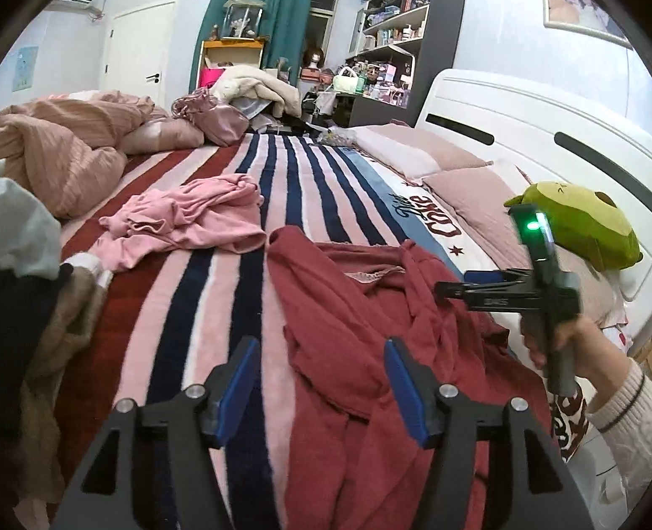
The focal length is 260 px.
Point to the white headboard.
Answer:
(532, 129)

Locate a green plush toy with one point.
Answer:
(582, 225)

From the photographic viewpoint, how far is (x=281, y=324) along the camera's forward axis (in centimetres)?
26.0

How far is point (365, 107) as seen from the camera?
1.268 meters

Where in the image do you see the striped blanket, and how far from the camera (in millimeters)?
(222, 309), 258 millimeters

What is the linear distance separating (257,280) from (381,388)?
0.196 metres

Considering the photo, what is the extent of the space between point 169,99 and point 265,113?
1.603 metres

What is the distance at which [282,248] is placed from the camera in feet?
0.963

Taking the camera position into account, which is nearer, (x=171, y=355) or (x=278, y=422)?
(x=278, y=422)

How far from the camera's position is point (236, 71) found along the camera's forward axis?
4.257 feet

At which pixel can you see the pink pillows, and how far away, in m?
(466,187), 0.645 m

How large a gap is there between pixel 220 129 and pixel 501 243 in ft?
3.054

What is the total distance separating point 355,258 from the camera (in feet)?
1.201

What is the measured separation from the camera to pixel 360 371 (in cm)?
18.5

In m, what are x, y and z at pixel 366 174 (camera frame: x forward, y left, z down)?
(0.792, -0.131, -0.292)

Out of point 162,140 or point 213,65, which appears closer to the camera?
point 162,140

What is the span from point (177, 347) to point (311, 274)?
154 mm

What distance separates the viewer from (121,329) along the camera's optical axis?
0.645ft

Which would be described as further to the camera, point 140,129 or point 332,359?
point 140,129

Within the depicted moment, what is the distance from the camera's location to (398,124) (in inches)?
51.50

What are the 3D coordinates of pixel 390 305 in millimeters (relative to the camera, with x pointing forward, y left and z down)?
(303, -78, 48)

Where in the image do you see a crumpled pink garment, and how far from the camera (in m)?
(188, 219), 0.323 m
